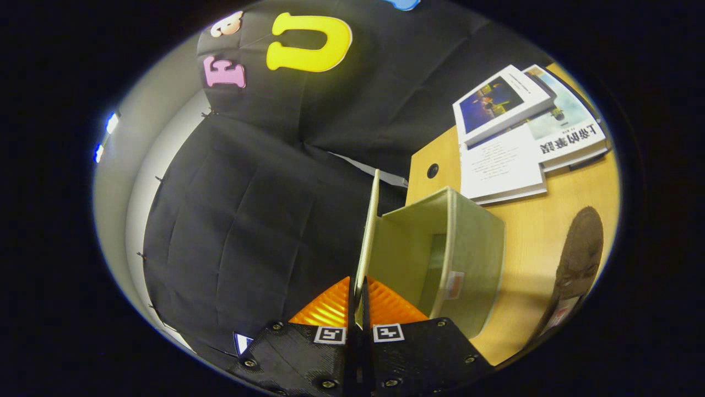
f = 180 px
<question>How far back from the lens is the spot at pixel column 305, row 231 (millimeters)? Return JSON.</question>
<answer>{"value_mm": 878}</answer>
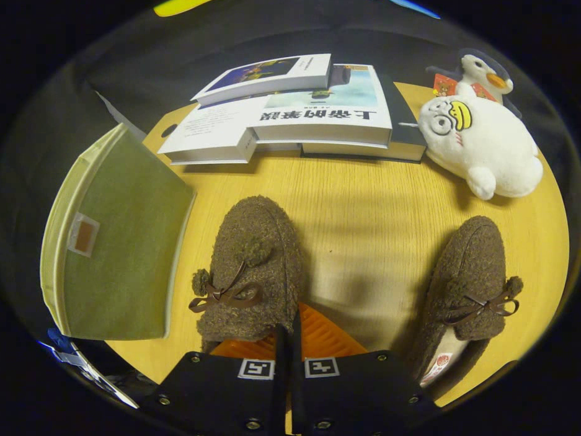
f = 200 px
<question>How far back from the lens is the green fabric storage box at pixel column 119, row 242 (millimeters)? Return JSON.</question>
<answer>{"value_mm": 160}</answer>
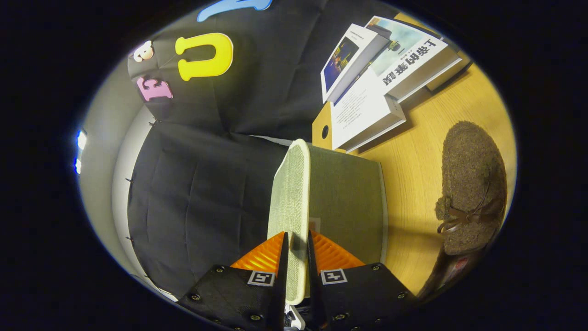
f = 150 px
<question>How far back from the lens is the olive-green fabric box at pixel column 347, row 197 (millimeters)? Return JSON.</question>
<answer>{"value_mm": 201}</answer>
